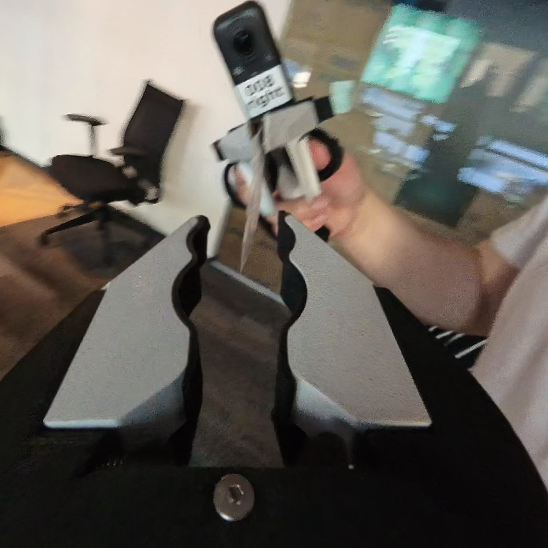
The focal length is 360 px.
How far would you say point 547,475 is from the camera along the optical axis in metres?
0.254

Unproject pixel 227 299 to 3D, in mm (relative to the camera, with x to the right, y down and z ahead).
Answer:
(-302, 149, 2229)

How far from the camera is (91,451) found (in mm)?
60

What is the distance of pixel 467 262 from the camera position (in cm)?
38.3

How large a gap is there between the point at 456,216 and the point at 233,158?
6.332 ft

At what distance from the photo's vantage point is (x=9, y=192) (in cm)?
235.0

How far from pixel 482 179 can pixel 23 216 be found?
104.99 inches

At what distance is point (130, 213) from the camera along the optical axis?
8.419ft

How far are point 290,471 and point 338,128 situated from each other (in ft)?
6.718

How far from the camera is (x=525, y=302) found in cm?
29.8

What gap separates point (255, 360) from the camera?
1.873m

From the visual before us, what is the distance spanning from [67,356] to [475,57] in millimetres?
2030

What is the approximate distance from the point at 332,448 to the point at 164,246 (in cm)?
7.4

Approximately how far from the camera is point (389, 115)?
1.790 m

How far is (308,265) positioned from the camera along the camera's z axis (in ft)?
0.341

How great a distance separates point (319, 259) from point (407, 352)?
0.123 ft

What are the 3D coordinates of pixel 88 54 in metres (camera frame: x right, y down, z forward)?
(-1.248, -1.484, 2.195)

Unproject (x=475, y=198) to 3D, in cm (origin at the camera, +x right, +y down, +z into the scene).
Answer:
(97.4, -37.8, 180.6)
